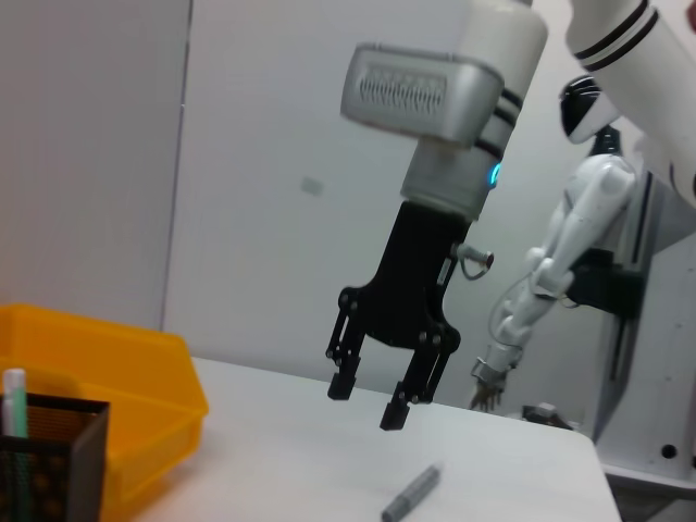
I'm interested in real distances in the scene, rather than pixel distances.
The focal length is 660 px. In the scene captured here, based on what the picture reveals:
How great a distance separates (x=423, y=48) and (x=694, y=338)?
4.801 feet

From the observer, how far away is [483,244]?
2.531 m

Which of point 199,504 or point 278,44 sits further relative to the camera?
point 278,44

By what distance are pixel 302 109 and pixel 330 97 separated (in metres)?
0.041

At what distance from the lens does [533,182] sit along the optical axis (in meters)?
2.496

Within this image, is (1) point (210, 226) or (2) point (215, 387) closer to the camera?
(2) point (215, 387)

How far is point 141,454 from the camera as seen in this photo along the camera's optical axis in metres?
0.499

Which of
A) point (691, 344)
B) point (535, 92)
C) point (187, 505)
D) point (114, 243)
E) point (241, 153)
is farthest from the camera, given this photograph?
point (535, 92)

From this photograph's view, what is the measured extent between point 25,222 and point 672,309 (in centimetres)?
179.4

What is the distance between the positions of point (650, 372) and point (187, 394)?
173.5cm

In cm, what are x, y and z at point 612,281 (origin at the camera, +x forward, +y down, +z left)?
(197.4, 5.2, -80.4)

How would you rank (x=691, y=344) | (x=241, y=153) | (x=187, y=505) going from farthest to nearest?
(x=691, y=344)
(x=241, y=153)
(x=187, y=505)

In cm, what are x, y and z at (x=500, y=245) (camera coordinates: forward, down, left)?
(252.8, -7.0, -60.9)

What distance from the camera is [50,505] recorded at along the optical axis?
1.272 ft

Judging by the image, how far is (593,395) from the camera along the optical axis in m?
2.089

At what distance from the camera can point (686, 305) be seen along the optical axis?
1911 mm

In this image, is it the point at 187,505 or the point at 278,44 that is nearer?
the point at 187,505

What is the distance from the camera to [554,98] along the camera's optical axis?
2.443 m

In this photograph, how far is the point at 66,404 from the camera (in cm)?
45.2

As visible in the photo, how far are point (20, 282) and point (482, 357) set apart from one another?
66.28 inches

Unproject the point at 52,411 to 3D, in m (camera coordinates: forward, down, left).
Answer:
(0.454, 0.101, 0.195)

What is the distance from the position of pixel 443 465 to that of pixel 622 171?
1448 mm

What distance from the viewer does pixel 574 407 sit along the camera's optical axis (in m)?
2.523
